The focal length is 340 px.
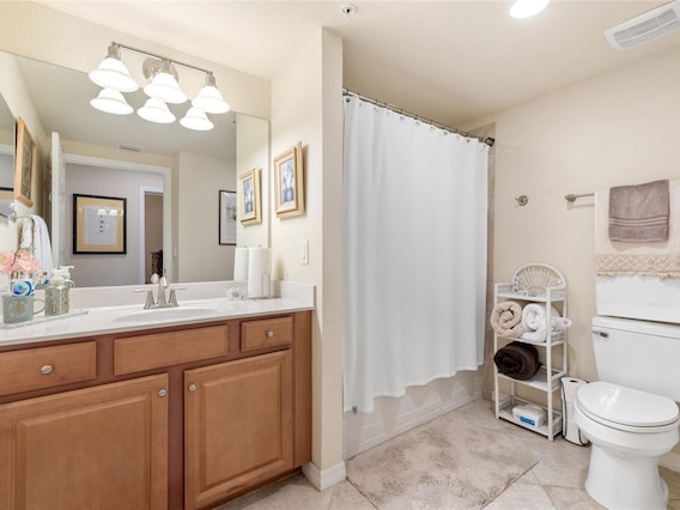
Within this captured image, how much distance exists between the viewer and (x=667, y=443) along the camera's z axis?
4.77 feet

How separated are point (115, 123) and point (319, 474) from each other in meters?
2.05

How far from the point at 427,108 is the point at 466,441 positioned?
2333mm

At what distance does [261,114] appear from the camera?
6.88 ft

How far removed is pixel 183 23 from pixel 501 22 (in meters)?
1.52

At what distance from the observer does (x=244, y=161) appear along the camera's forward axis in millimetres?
2102

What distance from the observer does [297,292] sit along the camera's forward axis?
183 cm

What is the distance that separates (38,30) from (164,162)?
2.36 feet

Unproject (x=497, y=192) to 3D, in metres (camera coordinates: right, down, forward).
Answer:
(1.24, -0.49, 2.65)

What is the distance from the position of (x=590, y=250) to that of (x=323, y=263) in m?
1.72

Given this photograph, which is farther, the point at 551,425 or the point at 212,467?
the point at 551,425

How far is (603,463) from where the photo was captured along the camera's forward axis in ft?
5.20

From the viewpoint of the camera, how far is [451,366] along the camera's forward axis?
7.76ft

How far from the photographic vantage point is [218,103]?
178 centimetres

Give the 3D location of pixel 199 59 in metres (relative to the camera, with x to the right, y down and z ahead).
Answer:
(-0.78, -1.09, 1.88)

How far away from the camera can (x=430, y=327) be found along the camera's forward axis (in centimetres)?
224

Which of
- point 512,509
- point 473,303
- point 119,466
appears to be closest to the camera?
point 119,466

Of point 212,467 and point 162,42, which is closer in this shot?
point 212,467

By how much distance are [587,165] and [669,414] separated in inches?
56.9

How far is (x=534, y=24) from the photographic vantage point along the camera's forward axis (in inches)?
64.8

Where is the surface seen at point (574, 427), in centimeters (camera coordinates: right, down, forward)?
(142, 105, 205)

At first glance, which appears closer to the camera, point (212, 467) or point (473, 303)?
point (212, 467)

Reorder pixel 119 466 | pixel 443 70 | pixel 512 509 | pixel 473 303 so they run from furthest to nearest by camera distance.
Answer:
pixel 473 303
pixel 443 70
pixel 512 509
pixel 119 466
